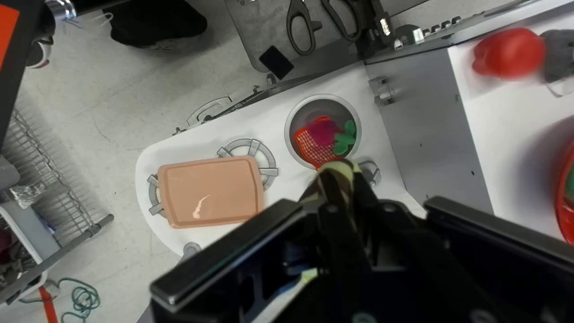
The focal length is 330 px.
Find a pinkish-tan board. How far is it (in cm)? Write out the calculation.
Pixel: (210, 190)
Endpoints: (159, 199), (262, 185)
Apparent span = √((262 − 159)² + (199 − 185)²) = 104 px
Real span ≈ 23.5 cm
Depth = focal length × real span / apparent span = 330 × 23.5 / 104 = 74.6 cm
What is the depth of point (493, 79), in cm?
30.3
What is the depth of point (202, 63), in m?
1.128
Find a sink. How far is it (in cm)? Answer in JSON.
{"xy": [327, 106], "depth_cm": 69.7}
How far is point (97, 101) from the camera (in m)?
1.190
